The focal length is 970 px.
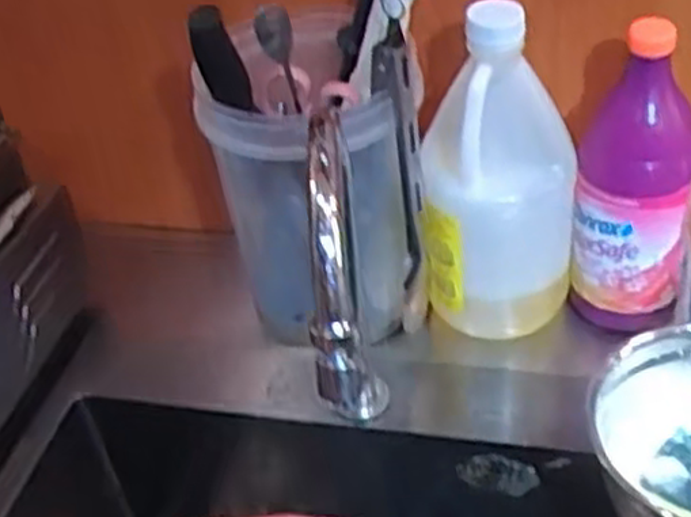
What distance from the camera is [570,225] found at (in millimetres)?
736

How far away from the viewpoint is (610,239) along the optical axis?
0.722 metres

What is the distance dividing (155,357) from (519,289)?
0.309 metres

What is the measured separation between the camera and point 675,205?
689 millimetres

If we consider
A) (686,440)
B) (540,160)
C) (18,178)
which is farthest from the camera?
(18,178)

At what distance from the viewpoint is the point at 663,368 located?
0.646 metres

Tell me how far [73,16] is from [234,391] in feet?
1.154

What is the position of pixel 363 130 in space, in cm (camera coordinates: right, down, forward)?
(1.2, -8.8, 67.1)

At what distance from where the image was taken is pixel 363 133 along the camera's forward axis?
673 mm

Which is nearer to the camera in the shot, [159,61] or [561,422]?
[561,422]

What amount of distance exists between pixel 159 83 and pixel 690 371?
1.677ft

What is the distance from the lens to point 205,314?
901mm

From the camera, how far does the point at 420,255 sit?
2.377ft

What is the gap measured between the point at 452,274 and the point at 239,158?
0.194 m

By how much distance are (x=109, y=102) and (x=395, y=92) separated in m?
0.344

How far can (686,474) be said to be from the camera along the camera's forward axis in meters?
0.609

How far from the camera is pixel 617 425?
63.7 cm

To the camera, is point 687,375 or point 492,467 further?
point 492,467

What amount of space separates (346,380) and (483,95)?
10.86 inches

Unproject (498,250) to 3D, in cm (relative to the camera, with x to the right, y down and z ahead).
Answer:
(11.4, -0.6, 71.6)

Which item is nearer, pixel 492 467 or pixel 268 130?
pixel 268 130

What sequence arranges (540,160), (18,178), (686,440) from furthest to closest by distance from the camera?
(18,178), (540,160), (686,440)

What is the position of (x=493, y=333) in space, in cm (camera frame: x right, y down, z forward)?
(11.9, 6.0, 77.6)
